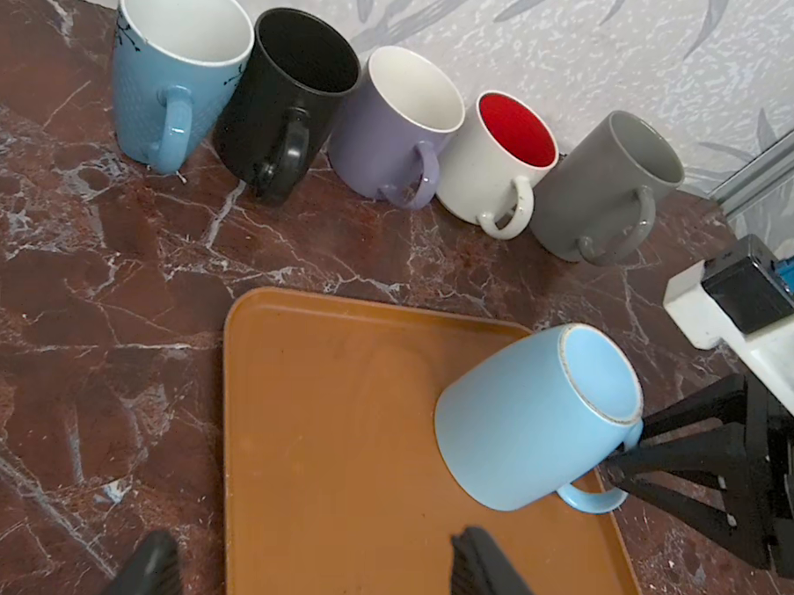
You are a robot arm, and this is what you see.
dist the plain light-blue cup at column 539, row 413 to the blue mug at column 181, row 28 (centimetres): 31.7
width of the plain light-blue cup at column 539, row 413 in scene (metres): 0.117
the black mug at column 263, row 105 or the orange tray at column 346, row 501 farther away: black mug
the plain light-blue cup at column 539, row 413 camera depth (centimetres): 33.1
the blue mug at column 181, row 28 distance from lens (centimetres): 39.9
